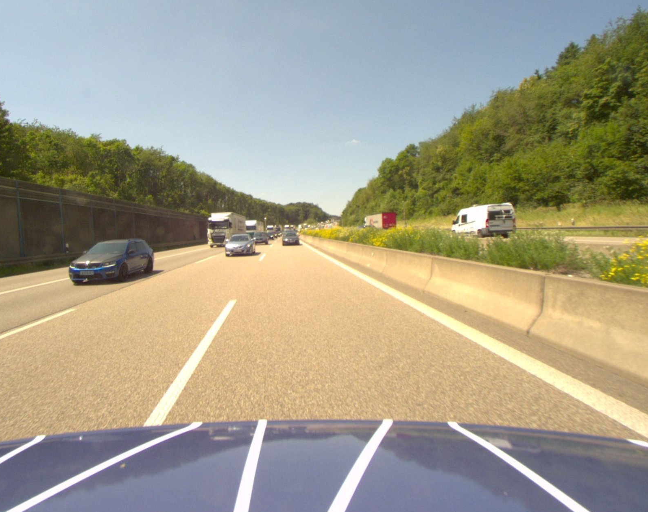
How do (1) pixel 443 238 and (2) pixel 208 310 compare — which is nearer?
(2) pixel 208 310

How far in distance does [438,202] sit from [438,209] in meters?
10.3

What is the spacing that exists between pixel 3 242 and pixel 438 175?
78.6 m

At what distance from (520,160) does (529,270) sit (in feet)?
158

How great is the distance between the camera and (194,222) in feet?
188

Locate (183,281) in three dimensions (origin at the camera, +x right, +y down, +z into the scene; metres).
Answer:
(-5.07, 0.90, 12.56)

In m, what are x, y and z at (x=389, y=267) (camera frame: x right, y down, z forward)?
(1.88, 0.33, 11.92)

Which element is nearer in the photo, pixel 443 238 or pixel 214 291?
pixel 214 291

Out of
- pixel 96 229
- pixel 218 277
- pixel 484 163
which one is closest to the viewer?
pixel 218 277

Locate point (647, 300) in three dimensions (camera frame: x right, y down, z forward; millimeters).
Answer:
(3492, 462, 4806)

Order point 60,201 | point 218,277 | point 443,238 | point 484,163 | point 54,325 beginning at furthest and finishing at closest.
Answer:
point 484,163, point 60,201, point 218,277, point 443,238, point 54,325

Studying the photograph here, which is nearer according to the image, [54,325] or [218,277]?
[54,325]

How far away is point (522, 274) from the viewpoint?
7.10 meters

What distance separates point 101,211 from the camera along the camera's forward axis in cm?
2710

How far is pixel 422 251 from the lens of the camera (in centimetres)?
1172

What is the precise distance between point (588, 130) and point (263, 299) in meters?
44.6

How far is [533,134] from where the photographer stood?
5594 cm

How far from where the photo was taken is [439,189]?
8180 centimetres

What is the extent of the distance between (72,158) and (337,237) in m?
66.0

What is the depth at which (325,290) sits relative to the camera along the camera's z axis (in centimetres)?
1028

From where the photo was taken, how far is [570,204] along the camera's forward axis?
39934mm

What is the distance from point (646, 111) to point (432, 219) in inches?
1440

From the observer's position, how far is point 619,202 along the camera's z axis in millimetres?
35307
